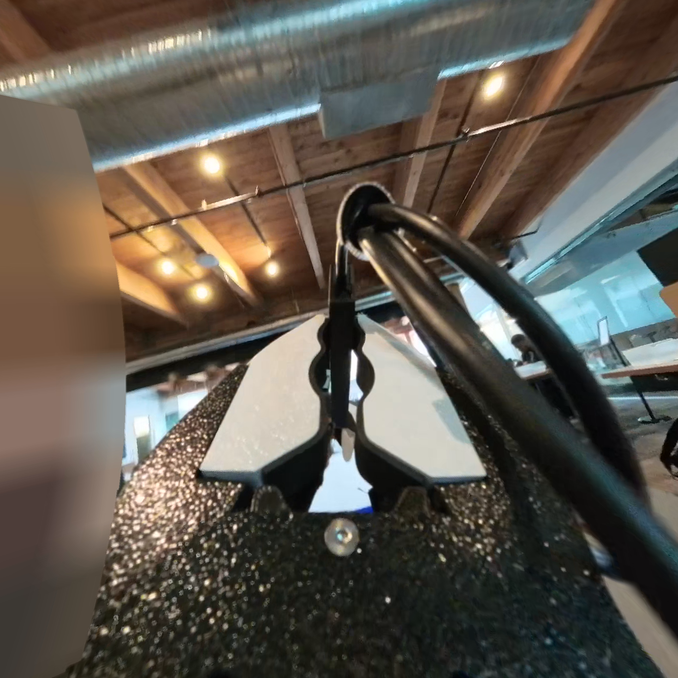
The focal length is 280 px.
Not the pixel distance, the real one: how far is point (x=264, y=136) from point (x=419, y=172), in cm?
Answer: 158.7
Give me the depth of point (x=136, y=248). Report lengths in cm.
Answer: 349.7
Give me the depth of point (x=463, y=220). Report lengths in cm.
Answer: 458.0
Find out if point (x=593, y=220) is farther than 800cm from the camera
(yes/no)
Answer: no
